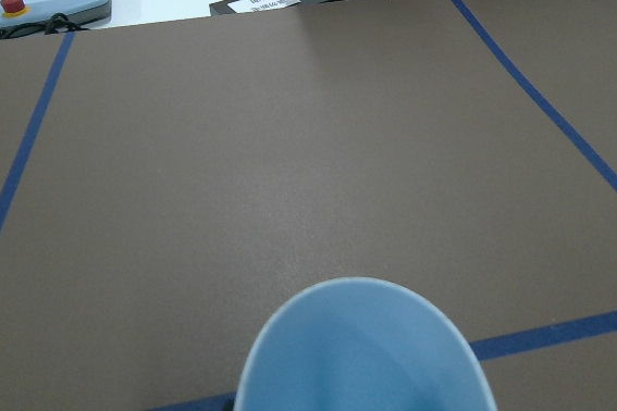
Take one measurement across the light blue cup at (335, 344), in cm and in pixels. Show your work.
Actual span ≈ 7.1 cm
Edges: (254, 344), (467, 344)
Span in pixels = 467 - 254 = 213 px
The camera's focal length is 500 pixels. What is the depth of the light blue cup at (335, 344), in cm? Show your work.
Depth = focal length * actual span / span in pixels = 500 * 7.1 / 213 = 16.7 cm
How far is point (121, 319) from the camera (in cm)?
26.5
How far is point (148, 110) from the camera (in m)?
0.405
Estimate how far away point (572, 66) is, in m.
0.433
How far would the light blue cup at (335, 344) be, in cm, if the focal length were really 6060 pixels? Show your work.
Depth = focal length * actual span / span in pixels = 6060 * 7.1 / 213 = 202.0 cm
